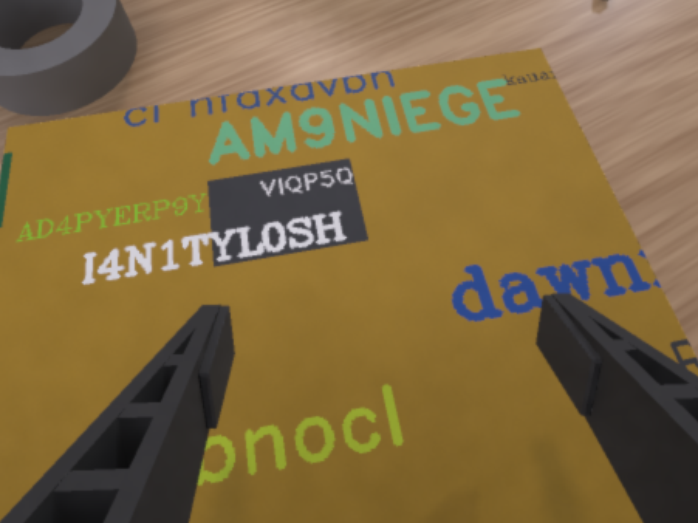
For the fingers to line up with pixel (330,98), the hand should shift 1 centimeter left.
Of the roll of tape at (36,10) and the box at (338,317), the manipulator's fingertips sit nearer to the box.
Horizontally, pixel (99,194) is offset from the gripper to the left.
